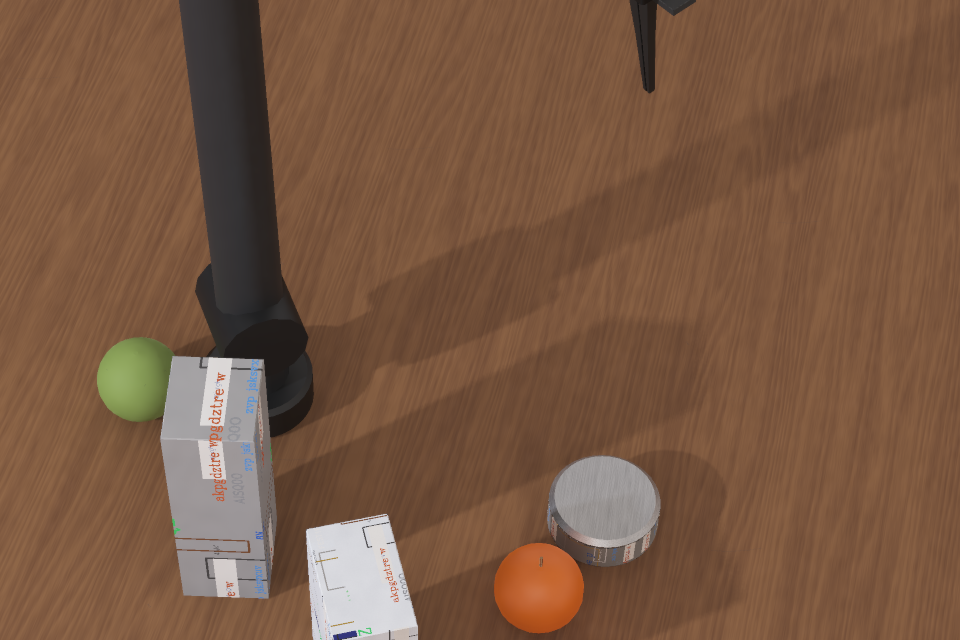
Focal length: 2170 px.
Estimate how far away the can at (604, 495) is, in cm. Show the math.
True span ≈ 8.8 cm
Opposite edges: (599, 566), (608, 455)
Span in the image = √((608 − 599)² + (566 − 455)²) = 111 px
Depth = focal length × true span / span in the image = 2170 × 8.8 / 111 = 172.0 cm
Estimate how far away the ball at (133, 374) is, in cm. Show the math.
True span ≈ 6.5 cm
Opposite edges: (125, 419), (141, 337)
Span in the image = √((141 − 125)² + (419 − 337)²) = 84 px
Depth = focal length × true span / span in the image = 2170 × 6.5 / 84 = 167.9 cm
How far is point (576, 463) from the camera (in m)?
1.667
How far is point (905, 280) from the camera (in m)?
1.839
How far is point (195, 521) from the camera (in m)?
1.546
